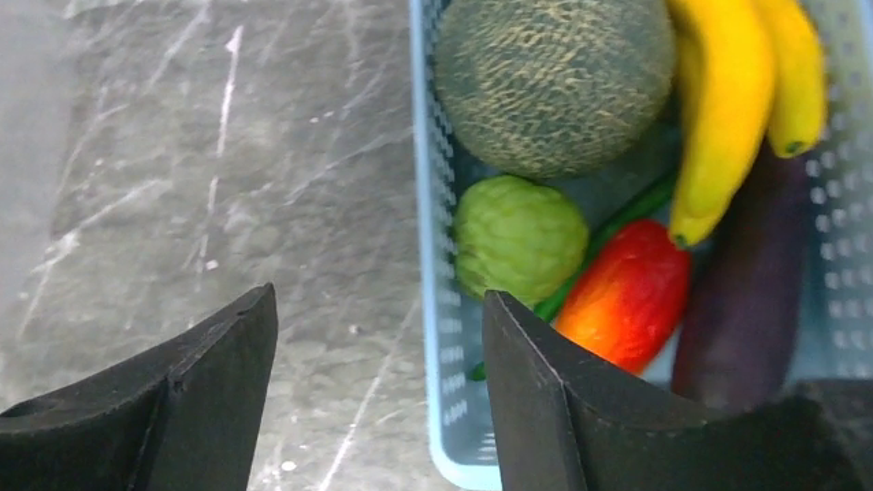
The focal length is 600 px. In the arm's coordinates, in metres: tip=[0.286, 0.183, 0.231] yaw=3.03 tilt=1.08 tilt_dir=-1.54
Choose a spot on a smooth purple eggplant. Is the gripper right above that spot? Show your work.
Smooth purple eggplant: at (739, 322)
Spot straight below the gripper: (488, 327)
Error right in the image ≈ 0.122 m
Error up in the image ≈ 0.000 m
Image right, in the arm's axes = (cos(yaw), sin(yaw)) = (cos(3.03), sin(3.03)) = (-0.994, 0.111)
Image up, in the arm's axes = (-sin(yaw), cos(yaw)) = (-0.111, -0.994)
Move = error right × image right + error up × image up = 0.122 × (-0.994, 0.111) + 0.000 × (-0.111, -0.994) = (-0.121, 0.014) m
New position = tip + move = (0.286, 0.183) + (-0.121, 0.014) = (0.165, 0.197) m
Distance to move = √((-0.121)² + 0.014²) = 0.122 m
Lined up (within 0.02 m)? 0.122 ≥ 0.02, so no
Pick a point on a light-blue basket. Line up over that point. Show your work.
Light-blue basket: at (868, 333)
Spot straight below the gripper: (488, 327)
Error right in the image ≈ 0.181 m
Error up in the image ≈ -0.005 m
Image right, in the arm's axes = (cos(yaw), sin(yaw)) = (cos(3.03), sin(3.03)) = (-0.994, 0.111)
Image up, in the arm's axes = (-sin(yaw), cos(yaw)) = (-0.111, -0.994)
Move = error right × image right + error up × image up = 0.181 × (-0.994, 0.111) + (-0.005) × (-0.111, -0.994) = (-0.179, 0.025) m
New position = tip + move = (0.286, 0.183) + (-0.179, 0.025) = (0.107, 0.208) m
Distance to move = √((-0.179)² + 0.025²) = 0.181 m
Lined up already (within 0.02 m)? 0.181 ≥ 0.02, so no
